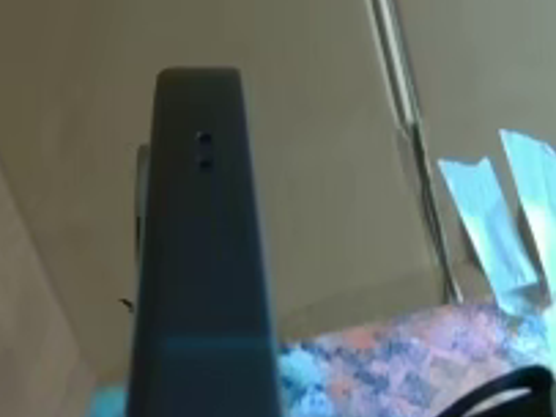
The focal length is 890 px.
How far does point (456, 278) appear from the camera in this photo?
1.03m

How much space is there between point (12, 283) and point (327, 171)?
356 mm

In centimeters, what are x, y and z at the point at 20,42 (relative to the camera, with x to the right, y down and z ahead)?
(-26.8, -17.0, 93.2)

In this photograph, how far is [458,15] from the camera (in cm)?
92.6

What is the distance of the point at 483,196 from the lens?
993mm

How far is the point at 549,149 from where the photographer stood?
977 mm

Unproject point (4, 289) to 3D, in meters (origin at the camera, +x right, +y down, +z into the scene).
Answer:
(-0.279, 0.082, 0.885)

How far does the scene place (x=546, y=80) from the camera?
95.0 cm

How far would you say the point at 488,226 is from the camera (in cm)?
100.6

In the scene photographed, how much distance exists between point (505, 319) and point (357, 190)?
0.24 metres

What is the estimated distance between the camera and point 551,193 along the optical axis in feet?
3.26

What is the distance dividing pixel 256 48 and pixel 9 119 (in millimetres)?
275

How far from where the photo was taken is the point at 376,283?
3.375 ft

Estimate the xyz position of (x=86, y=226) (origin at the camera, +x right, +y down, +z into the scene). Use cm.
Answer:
(-21.8, 2.1, 99.9)

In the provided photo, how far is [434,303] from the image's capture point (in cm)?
103.9
